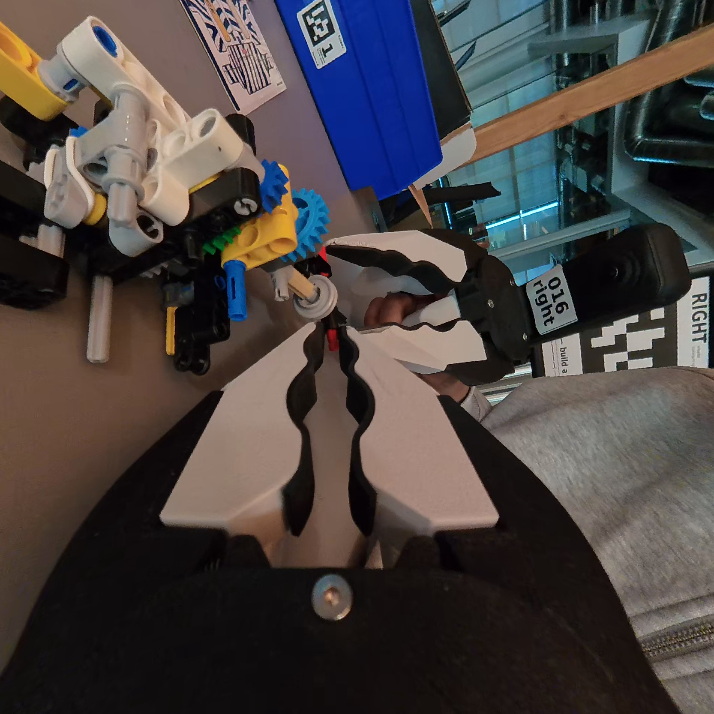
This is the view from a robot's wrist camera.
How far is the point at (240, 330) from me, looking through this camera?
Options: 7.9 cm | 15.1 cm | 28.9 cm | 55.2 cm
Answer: 15.1 cm
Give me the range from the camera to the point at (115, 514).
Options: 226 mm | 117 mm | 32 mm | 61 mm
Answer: 61 mm
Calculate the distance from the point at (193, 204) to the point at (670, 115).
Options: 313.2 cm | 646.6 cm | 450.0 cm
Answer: 450.0 cm
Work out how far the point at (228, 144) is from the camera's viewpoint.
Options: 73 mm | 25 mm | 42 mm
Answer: 73 mm
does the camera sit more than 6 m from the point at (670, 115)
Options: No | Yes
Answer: No
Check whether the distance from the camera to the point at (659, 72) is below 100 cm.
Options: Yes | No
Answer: No
